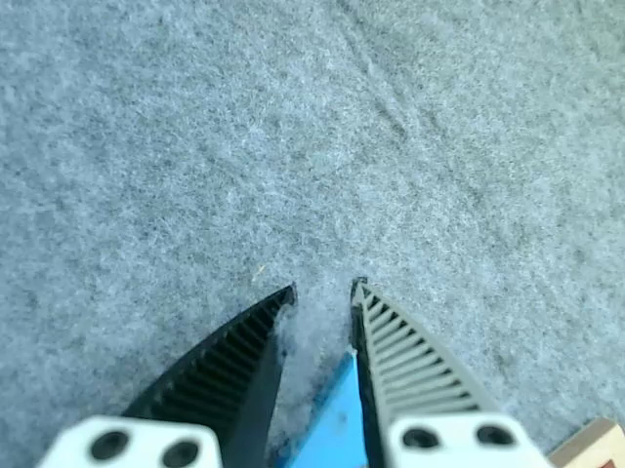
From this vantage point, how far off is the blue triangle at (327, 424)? Roughly 13.4 cm from the viewpoint.
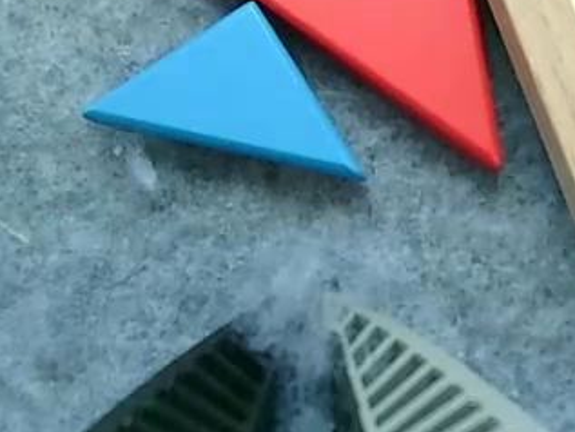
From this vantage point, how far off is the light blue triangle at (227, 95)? Roughly 13.2 cm from the viewpoint.
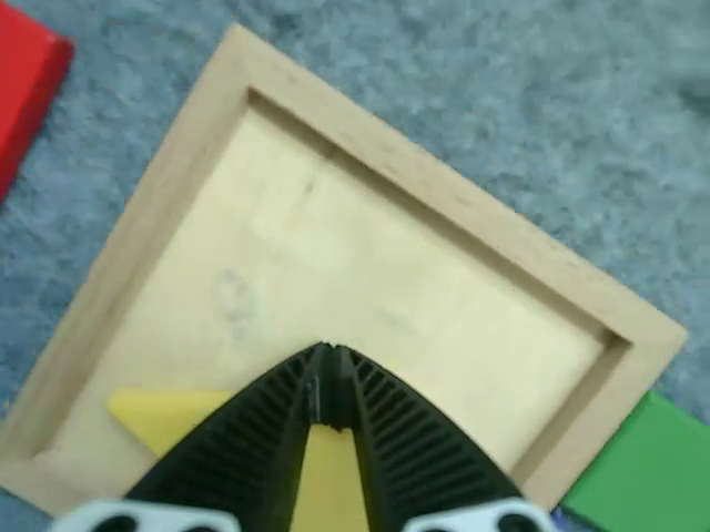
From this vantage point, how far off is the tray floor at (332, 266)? Roughly 13.4 cm from the viewpoint.
